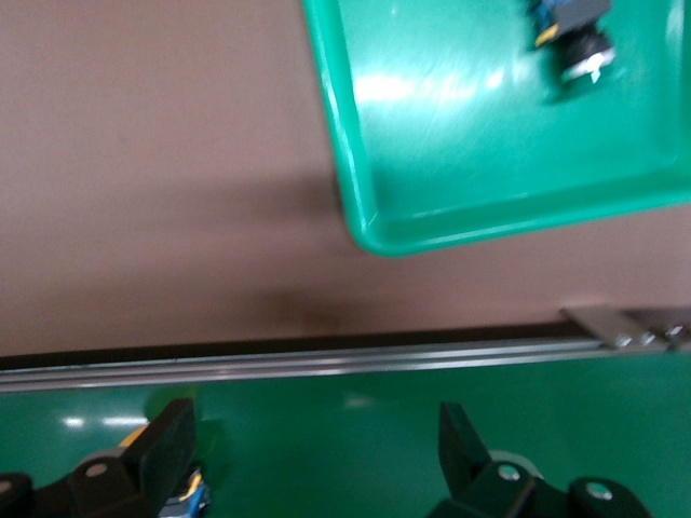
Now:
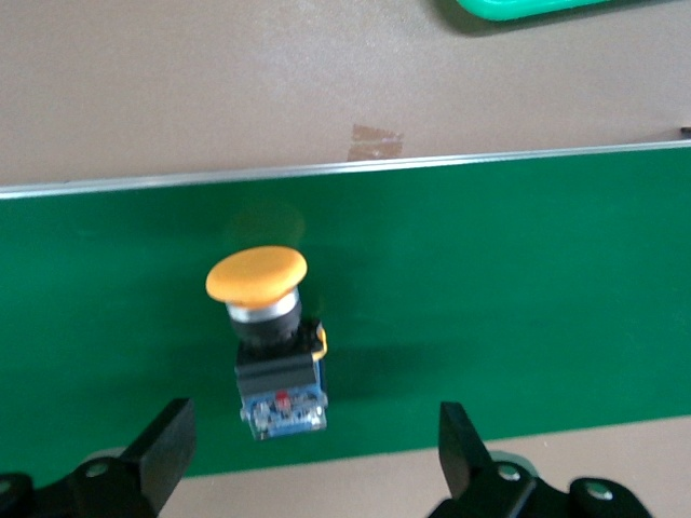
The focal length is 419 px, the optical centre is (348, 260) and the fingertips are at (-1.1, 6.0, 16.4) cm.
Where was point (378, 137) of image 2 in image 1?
[323, 319]
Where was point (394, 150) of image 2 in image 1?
[335, 326]
